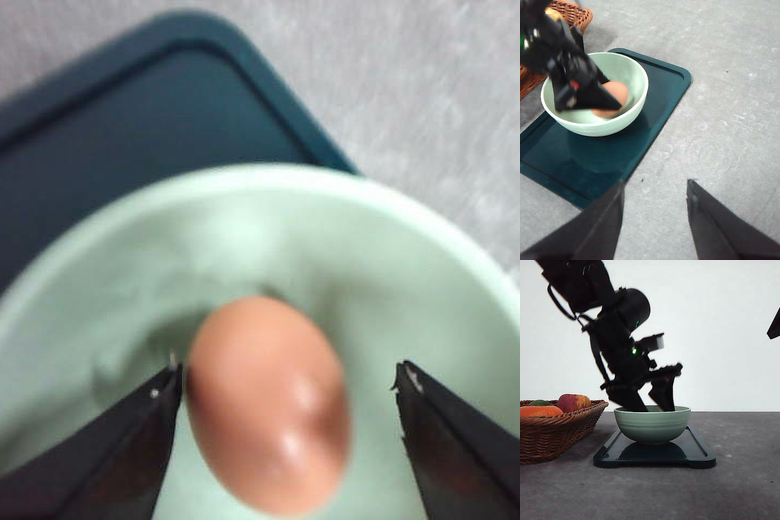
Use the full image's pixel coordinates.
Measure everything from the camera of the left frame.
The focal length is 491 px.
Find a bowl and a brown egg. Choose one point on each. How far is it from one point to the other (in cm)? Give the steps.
Bowl: at (421, 282), depth ≈ 13.1 cm
Brown egg: at (270, 400), depth ≈ 11.2 cm
Gap in the image plane ≈ 4.7 cm
Depth gap = 13.1 − 11.2 = 1.9 cm
Straight-line distance = √(gap in the image plane² + depth gap²) = √(4.7² + 1.9²) = 5.1 cm
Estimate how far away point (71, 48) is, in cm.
18.7
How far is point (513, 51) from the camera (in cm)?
21.8
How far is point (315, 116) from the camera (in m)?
0.195
